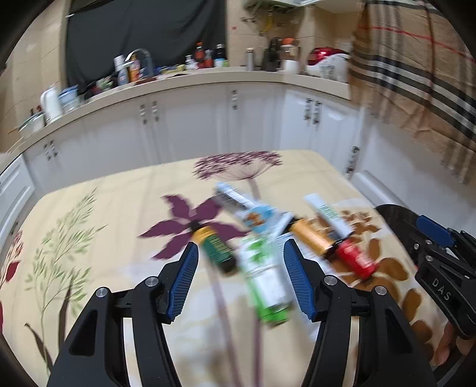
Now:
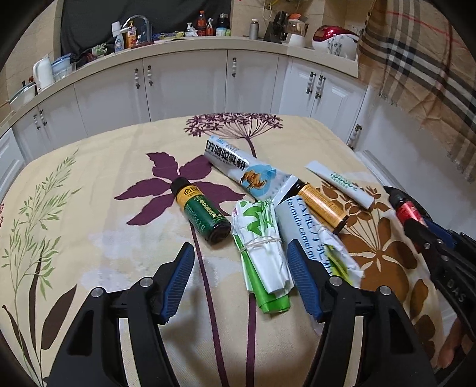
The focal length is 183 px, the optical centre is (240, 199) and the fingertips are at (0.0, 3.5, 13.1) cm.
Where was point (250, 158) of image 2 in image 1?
[251, 201]
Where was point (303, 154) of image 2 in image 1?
[300, 189]
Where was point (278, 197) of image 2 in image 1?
[276, 232]
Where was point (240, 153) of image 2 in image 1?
[242, 197]
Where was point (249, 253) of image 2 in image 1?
[254, 278]
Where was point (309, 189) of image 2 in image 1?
[302, 223]
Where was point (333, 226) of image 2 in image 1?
[323, 252]
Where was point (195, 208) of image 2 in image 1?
[209, 245]
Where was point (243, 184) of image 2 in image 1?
[246, 224]
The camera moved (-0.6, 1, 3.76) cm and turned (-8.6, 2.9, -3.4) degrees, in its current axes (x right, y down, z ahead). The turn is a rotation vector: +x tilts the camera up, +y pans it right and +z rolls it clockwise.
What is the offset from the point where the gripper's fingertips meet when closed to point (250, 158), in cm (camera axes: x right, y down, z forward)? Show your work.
Same point in image 1: (251, 201)
Lens distortion: small
Without the rotation = (251, 201) rotated by (8.6, -2.9, 3.4) degrees = (242, 174)
Shift in y = 174 - 158 = 16 px
Pixels from centre = 174 - 199 = -25 px
Depth = (focal length * move down - pixels from centre * move ahead) / shift = (183 * 1 - (-25) * 3.76) / 16 = (183 - (-94)) / 16 = 277 / 16 = 17.3 cm
Right of the camera = (x - centre x) * depth / focal length = (250 - 240) * 17.3 / 183 = 0.9 cm
Down from the camera = (y - centre y) * depth / focal length = (158 - 199) * 17.3 / 183 = -3.9 cm
From the fingertips = (right, down, depth) - fingertips = (0.9, -3.9, 17.3) - (0.0, 3.5, 13.1) = (0.9, -7.4, 4.2) cm
Between the fingers? no
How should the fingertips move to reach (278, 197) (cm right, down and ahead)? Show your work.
Same point in image 1: (276, 232)
Lens distortion: small
Without the rotation = (276, 232) rotated by (8.6, -2.9, 3.4) degrees = (265, 206)
Shift in x = 265 - 278 = -13 px
Pixels from centre = 265 - 240 = 25 px
Depth = (focal length * move right - pixels from centre * move ahead) / shift = (183 * (-0.6) - 25 * 3.76) / (-13) = (-109.8 - 94) / (-13) = -203.8 / (-13) = 15.7 cm
Right of the camera = (x - centre x) * depth / focal length = (278 - 240) * 15.7 / 183 = 3.3 cm
Down from the camera = (y - centre y) * depth / focal length = (197 - 199) * 15.7 / 183 = -0.2 cm
From the fingertips = (right, down, depth) - fingertips = (3.3, -0.2, 15.7) - (0.0, 3.5, 13.1) = (3.3, -3.7, 2.6) cm
Between the fingers? no
